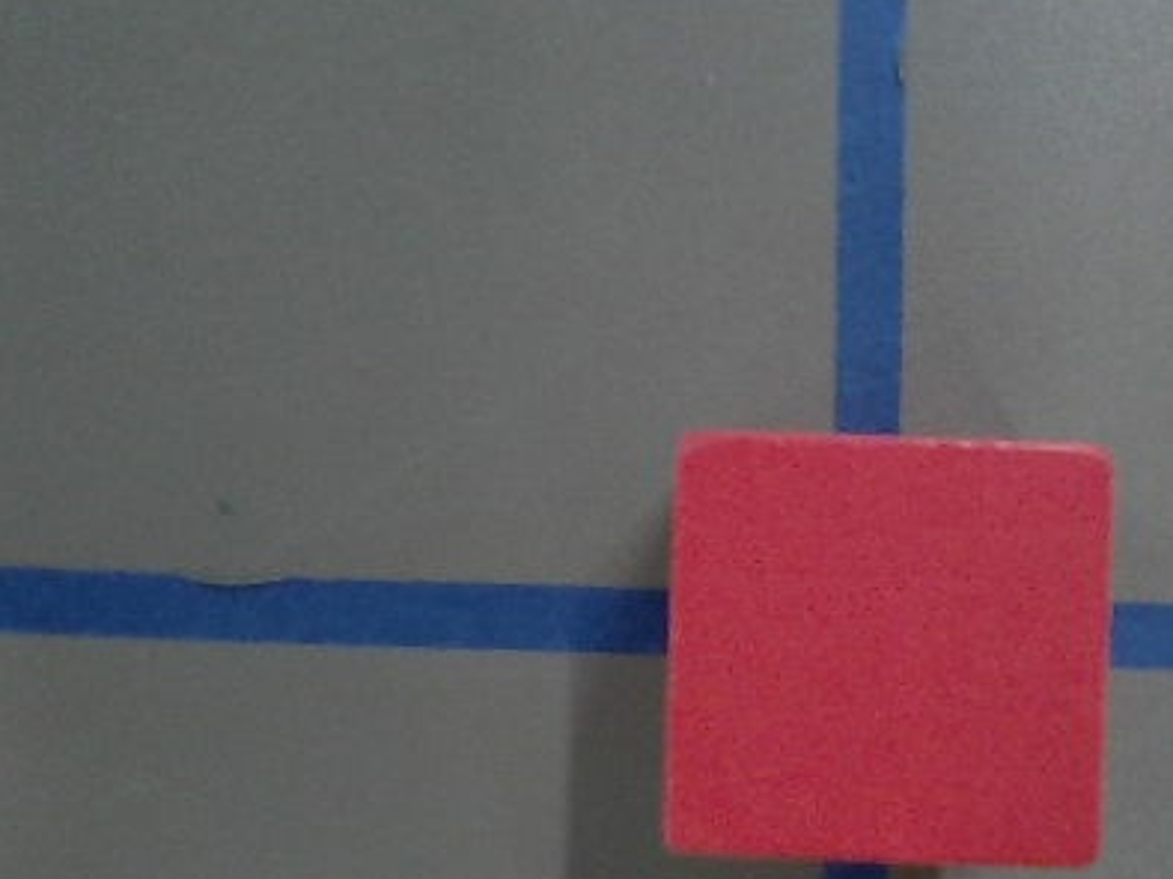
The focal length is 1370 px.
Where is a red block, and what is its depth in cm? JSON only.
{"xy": [888, 642], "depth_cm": 15.9}
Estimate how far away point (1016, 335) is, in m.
0.207
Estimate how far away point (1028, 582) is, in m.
0.159
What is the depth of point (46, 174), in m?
0.208
